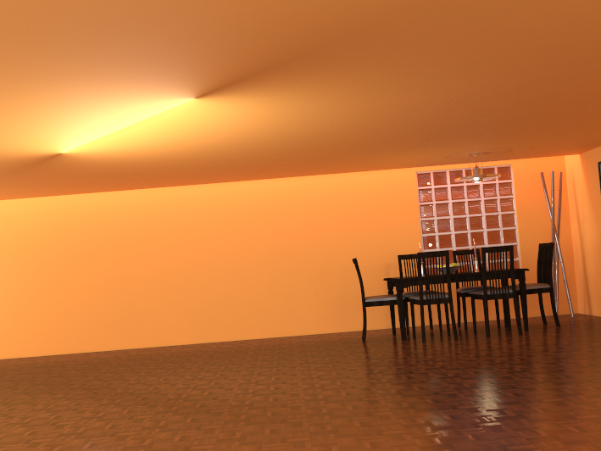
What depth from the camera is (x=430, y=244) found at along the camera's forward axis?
842 centimetres

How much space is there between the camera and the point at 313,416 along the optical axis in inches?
147

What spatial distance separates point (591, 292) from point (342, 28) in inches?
232

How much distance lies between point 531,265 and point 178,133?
488cm

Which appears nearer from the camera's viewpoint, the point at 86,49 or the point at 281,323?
the point at 86,49

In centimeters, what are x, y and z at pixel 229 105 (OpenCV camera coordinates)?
(-41, -69, 436)

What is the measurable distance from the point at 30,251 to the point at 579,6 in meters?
6.75

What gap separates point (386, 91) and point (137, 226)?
4.68 m

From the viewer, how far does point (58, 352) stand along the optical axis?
8.25 metres

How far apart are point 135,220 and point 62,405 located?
153 inches

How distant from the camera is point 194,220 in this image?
837 centimetres

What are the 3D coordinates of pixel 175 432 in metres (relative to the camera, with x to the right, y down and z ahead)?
(-0.60, 1.00, 3.59)

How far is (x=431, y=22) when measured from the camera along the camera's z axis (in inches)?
124

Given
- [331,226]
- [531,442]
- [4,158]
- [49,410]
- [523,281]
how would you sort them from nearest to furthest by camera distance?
1. [531,442]
2. [49,410]
3. [4,158]
4. [523,281]
5. [331,226]

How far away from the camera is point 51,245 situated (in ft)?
27.3

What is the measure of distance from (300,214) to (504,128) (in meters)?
2.97

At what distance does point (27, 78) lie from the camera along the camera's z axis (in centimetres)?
346

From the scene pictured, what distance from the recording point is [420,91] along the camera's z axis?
4.41m

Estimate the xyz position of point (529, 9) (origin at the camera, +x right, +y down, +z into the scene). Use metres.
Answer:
(0.93, -0.88, 3.10)

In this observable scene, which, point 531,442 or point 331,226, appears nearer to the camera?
point 531,442

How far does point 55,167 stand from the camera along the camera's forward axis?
6.06 meters

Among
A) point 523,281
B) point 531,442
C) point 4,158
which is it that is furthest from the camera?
point 523,281

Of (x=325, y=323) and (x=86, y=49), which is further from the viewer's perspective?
(x=325, y=323)
